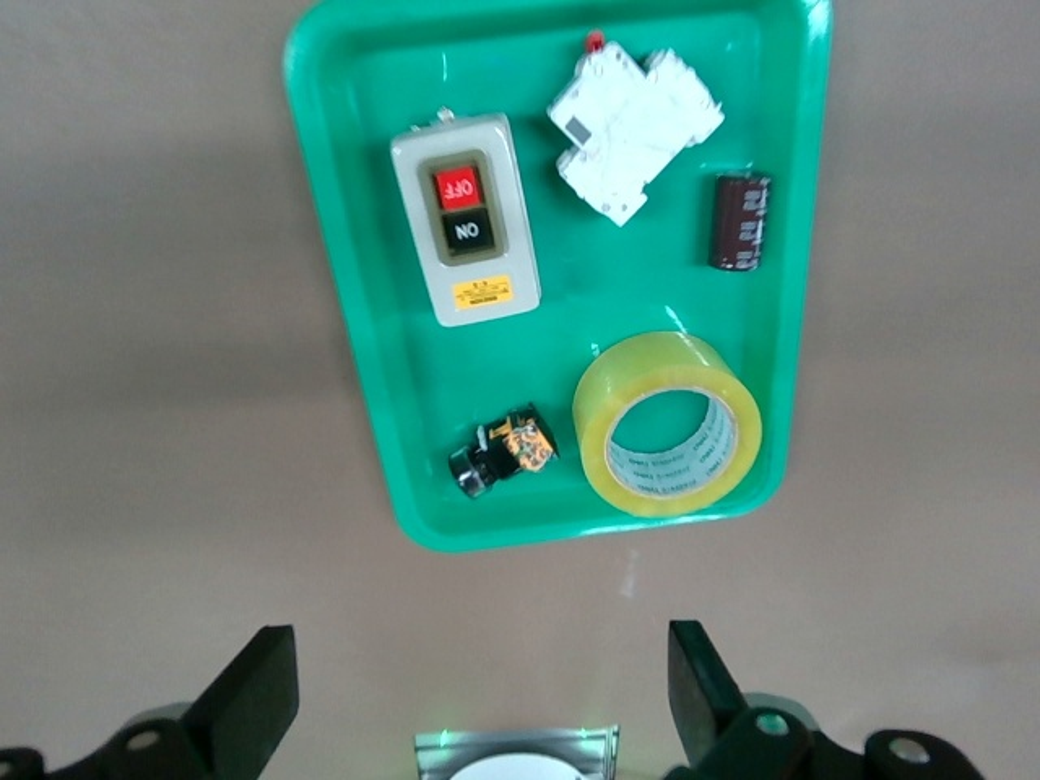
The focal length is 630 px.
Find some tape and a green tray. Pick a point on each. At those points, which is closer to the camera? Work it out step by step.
Tape: pixel (670, 483), depth ≈ 41.5 cm
Green tray: pixel (374, 69), depth ≈ 31.7 cm
Depths: 31.7 < 41.5
Answer: green tray
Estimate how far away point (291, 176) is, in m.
0.340
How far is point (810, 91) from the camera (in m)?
0.310
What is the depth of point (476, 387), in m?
0.409
